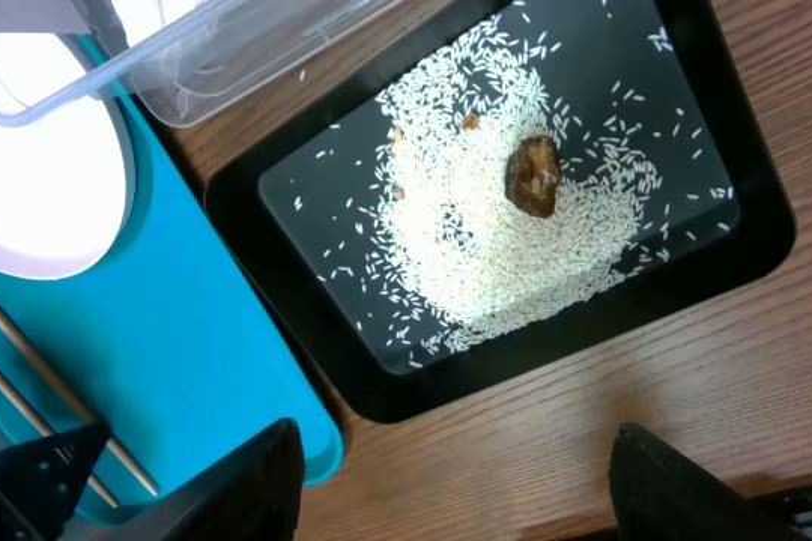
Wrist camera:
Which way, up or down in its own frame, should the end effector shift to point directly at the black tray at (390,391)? down
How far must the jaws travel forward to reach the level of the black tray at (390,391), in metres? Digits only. 0.201
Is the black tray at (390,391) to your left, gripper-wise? Yep.
